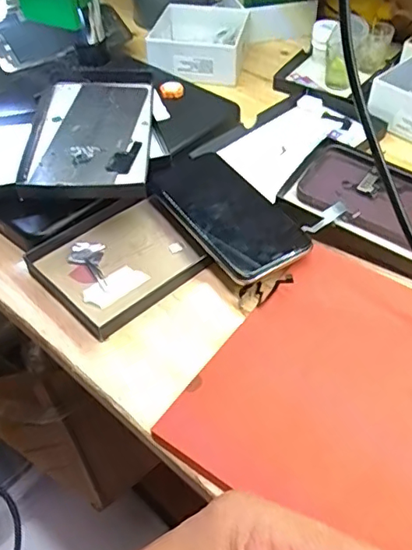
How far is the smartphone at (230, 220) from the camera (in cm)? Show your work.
Edge pixels: (179, 159), (282, 268)
Actual size across the line of sight: about 12.0 cm
Size in pixels = sqrt((282 - 179)^2 + (268 - 159)^2) = 150 px
Focal length: about 540 px
Depth = focal length * actual size / size in pixels = 540 * 12.0 / 150 = 43.2 cm
